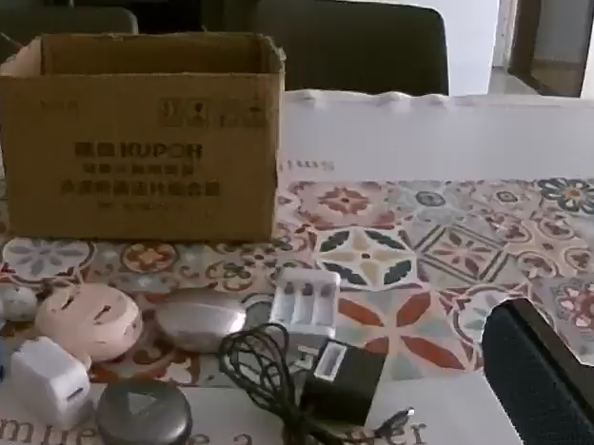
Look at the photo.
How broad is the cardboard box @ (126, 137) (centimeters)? Just about 22.1 centimeters.
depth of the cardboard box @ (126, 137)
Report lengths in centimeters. The depth is 44.5 centimeters.
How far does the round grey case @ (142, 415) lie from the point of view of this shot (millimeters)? That's 289 millimeters.
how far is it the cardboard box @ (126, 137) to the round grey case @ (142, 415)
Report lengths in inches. About 8.6 inches, straight-line.
